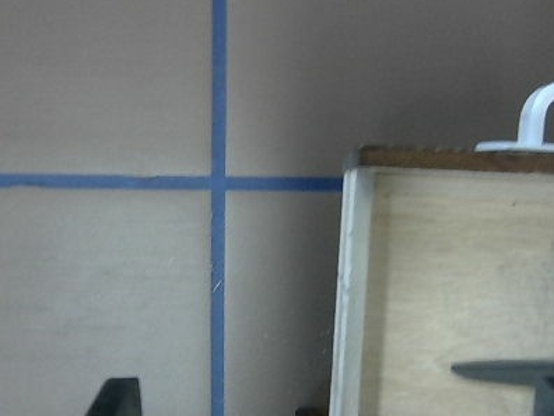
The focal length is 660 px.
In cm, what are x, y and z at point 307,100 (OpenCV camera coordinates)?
(2.0, -7.2, 44.1)

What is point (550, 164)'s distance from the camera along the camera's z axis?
27.6 centimetres

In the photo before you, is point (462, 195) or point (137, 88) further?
point (137, 88)

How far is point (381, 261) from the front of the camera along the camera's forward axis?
343 millimetres

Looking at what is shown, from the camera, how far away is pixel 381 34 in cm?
43.3

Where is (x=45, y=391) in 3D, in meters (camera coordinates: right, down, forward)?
(-0.170, 0.135, 0.481)

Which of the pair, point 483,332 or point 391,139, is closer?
point 483,332

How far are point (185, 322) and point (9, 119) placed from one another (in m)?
0.185

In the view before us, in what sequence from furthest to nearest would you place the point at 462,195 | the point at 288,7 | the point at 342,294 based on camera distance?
the point at 288,7
the point at 462,195
the point at 342,294

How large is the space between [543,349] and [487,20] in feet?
0.709

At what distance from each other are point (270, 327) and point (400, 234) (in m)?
0.160

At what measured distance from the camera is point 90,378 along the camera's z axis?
47.9 cm

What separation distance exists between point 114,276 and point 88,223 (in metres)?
0.041

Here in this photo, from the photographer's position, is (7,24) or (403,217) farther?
(7,24)

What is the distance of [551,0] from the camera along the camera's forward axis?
42.6 cm

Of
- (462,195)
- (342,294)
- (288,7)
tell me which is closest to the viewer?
(342,294)

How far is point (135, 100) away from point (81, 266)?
12.3 centimetres

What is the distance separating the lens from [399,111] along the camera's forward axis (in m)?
0.441

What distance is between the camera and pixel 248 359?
1.552ft

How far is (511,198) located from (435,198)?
0.040 meters

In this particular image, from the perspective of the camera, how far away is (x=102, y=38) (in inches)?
17.26

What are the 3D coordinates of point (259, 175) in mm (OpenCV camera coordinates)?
(-12, -22, 451)

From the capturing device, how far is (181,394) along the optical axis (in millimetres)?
479
